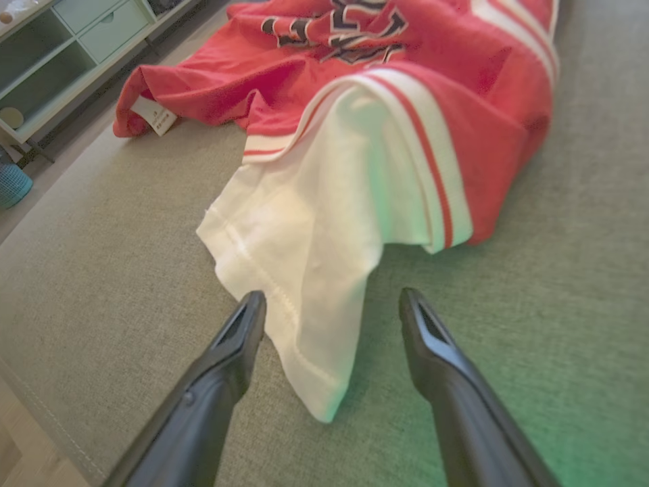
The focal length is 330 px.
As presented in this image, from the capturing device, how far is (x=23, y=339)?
24.7 centimetres

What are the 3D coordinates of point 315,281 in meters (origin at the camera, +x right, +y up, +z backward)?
(-0.003, -0.012, -0.110)

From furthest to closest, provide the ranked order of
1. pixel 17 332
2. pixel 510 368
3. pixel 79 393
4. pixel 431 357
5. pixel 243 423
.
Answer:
pixel 17 332, pixel 79 393, pixel 243 423, pixel 510 368, pixel 431 357

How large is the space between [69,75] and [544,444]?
8.228 feet

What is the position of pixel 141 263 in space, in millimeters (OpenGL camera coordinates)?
(-117, -13, -215)

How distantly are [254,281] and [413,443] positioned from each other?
8.4 centimetres

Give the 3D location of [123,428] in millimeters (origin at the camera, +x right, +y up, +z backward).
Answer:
(-103, -96, -171)

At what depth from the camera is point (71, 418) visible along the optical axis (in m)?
0.194

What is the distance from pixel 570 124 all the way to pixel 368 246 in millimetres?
119

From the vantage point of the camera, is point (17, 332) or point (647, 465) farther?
point (17, 332)

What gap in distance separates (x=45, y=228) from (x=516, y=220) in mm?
379

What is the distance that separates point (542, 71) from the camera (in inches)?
4.76

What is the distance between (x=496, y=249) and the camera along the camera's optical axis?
0.128 meters

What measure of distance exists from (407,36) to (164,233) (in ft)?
0.601

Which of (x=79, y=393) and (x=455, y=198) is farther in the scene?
(x=79, y=393)

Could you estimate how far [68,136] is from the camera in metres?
1.801

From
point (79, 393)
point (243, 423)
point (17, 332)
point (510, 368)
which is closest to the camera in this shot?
point (510, 368)

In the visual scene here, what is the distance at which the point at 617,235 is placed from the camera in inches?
4.49

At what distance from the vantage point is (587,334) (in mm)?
104

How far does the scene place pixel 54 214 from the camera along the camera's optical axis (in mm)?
314

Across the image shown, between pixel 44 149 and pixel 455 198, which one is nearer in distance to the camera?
pixel 455 198

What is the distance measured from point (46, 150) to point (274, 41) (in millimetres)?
2178

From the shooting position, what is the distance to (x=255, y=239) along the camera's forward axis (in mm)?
149
